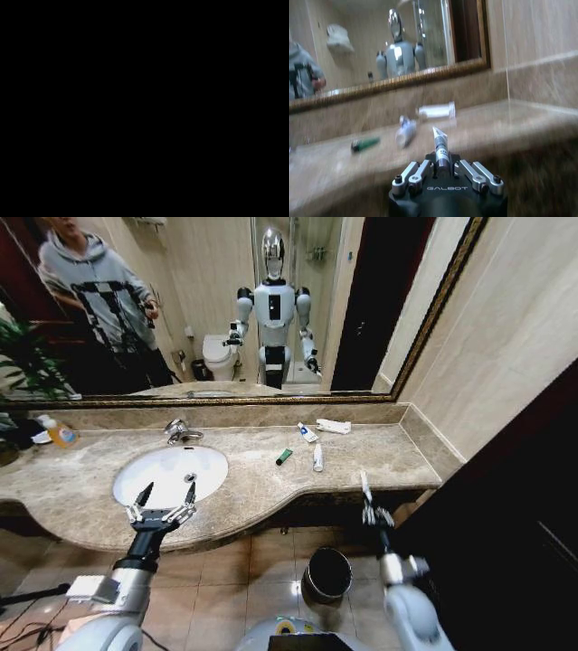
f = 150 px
How far is the green stick at (x=364, y=144) from where the picture was taken (centimeters)?
~50.8 centimetres.
i need the depth for the surface at (x=483, y=25)
Use centimeters.
~72.3 centimetres.
If I'm looking through this camera, how far away is the surface at (x=568, y=80) (centimeters)?
~42.9 centimetres.
Estimate the distance from the camera to the surface at (x=519, y=35). Use centimeters.
~63.8 centimetres.
